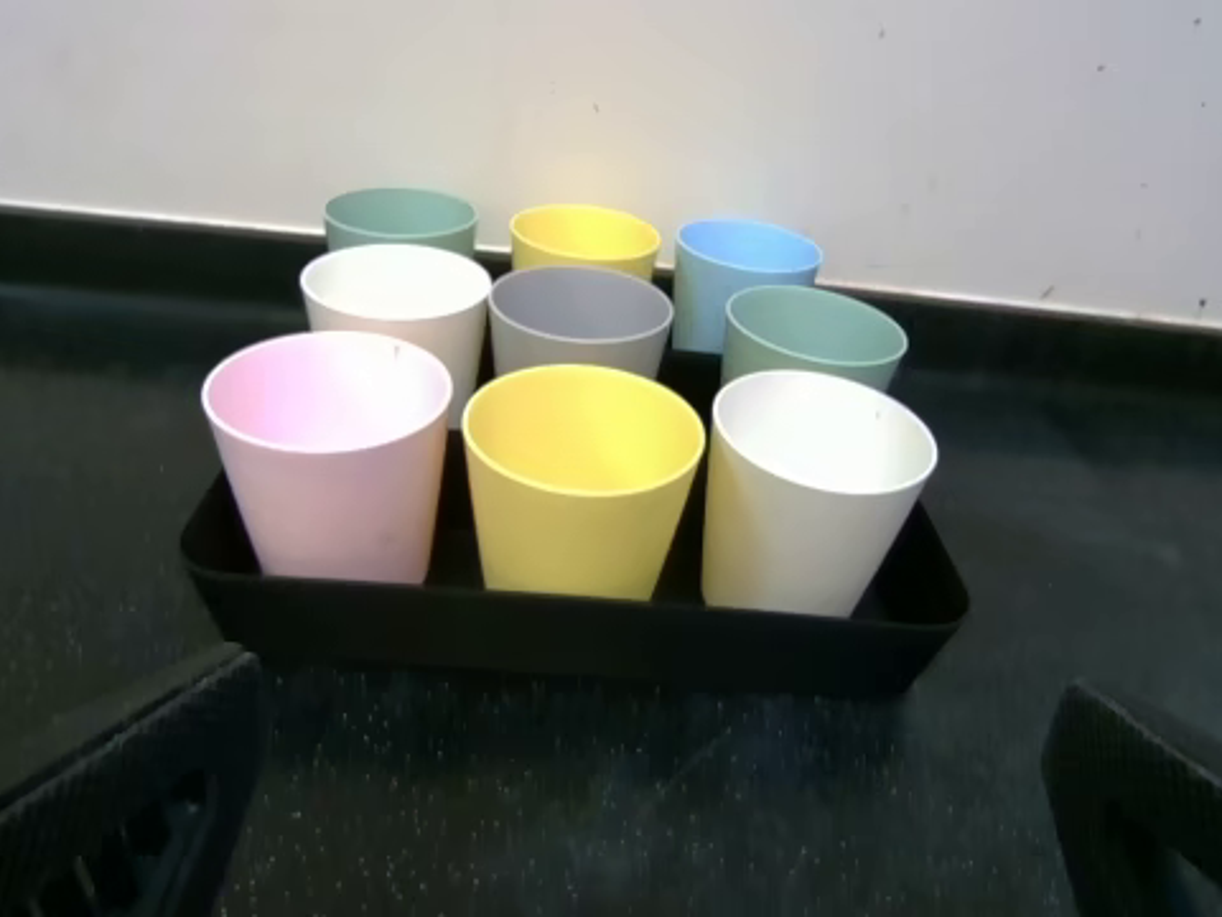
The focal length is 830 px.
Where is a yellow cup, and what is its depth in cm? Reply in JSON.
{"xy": [584, 434], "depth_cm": 28.7}
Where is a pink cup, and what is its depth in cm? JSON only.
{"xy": [329, 398], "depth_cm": 28.4}
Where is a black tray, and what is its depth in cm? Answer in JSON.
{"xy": [446, 625], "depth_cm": 26.2}
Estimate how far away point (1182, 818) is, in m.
0.068
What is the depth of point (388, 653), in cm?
27.4
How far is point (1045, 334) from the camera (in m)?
0.493
